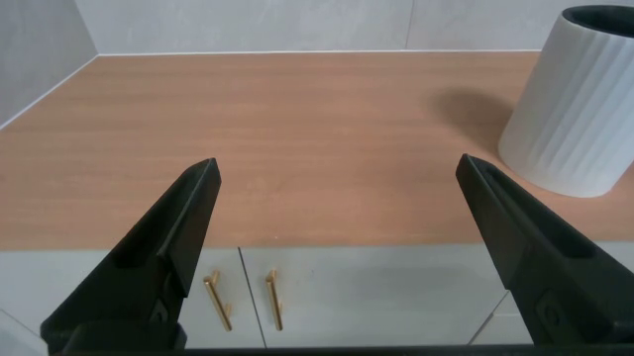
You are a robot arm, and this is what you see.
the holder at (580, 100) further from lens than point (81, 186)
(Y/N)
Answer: N.
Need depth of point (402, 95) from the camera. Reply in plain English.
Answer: It's 63.7 cm away.
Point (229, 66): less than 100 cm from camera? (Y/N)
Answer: Y.
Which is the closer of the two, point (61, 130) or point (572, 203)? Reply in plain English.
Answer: It looks like point (572, 203) is nearer.
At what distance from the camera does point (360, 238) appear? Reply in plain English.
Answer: Depth: 36.7 cm.
